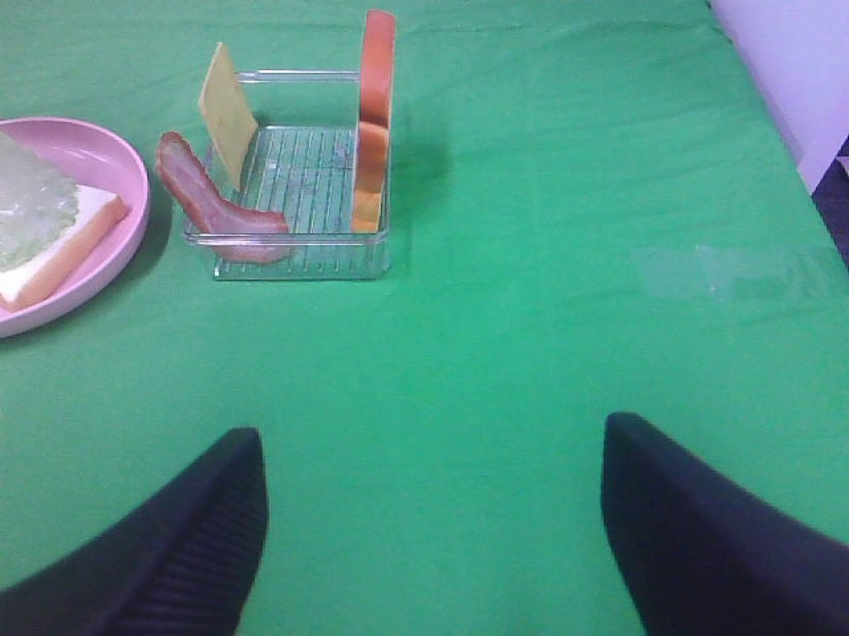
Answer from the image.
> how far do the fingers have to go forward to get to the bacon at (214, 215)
0.339 m
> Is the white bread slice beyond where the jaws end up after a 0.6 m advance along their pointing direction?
no
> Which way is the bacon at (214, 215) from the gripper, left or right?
left
